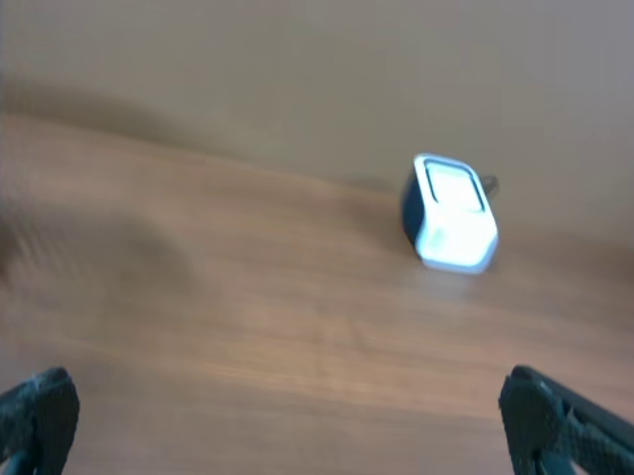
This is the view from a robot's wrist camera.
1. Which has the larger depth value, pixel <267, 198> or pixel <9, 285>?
The farther one is pixel <267, 198>.
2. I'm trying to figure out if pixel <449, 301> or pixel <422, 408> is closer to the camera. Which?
Pixel <422, 408> is the nearer one.
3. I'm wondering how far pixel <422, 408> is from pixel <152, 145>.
About 475 mm.
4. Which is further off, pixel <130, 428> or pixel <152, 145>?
Pixel <152, 145>, by depth.
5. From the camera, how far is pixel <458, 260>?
Pixel <458, 260> sits about 521 mm away.
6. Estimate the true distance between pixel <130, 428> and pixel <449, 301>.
About 333 mm, straight-line.
